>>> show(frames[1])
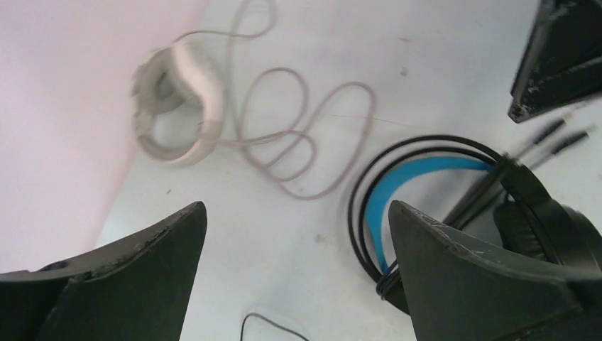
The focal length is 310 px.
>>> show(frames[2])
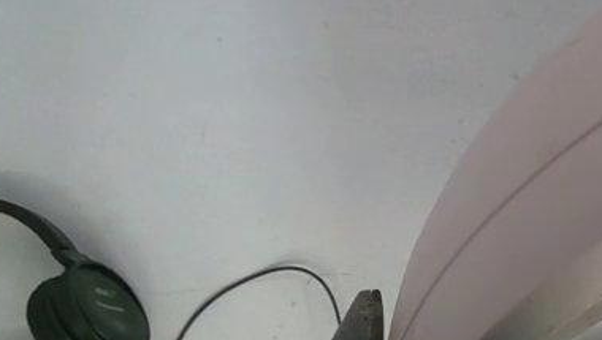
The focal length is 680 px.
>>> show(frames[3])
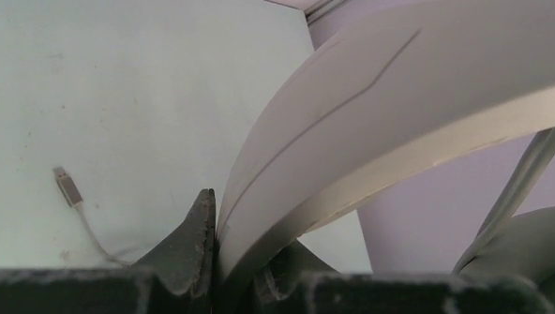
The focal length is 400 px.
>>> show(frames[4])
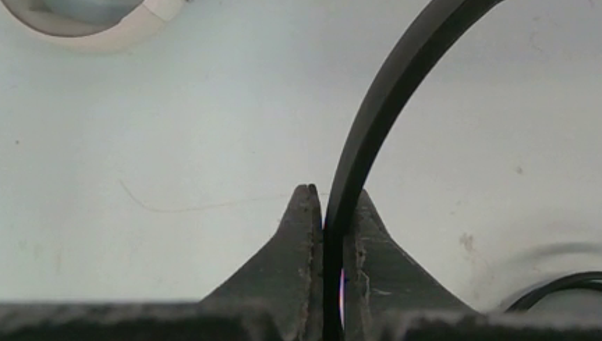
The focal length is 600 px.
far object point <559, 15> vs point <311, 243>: point <559, 15>
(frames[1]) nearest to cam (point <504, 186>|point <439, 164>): point <504, 186>
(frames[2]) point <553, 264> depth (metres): 0.067
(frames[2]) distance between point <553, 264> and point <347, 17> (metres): 0.461
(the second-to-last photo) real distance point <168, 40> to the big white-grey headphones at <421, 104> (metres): 0.642
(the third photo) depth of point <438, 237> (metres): 0.831
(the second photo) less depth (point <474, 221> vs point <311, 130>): point <474, 221>
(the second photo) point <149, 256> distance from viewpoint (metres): 0.471
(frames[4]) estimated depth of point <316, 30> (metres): 0.501
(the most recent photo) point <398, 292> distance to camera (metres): 0.084
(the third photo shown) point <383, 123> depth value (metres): 0.065
